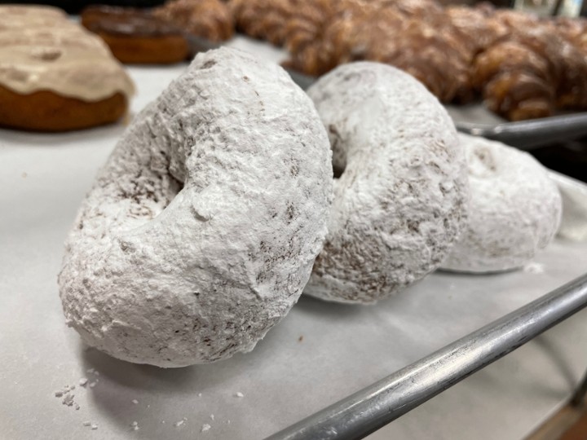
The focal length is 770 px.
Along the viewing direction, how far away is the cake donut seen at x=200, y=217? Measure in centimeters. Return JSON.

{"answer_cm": 19.4}

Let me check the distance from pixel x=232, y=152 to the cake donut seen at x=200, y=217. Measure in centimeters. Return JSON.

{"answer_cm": 1.9}

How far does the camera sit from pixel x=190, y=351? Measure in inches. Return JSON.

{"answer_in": 7.9}

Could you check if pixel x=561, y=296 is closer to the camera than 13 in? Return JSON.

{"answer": true}

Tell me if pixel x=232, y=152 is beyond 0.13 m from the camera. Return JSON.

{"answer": true}

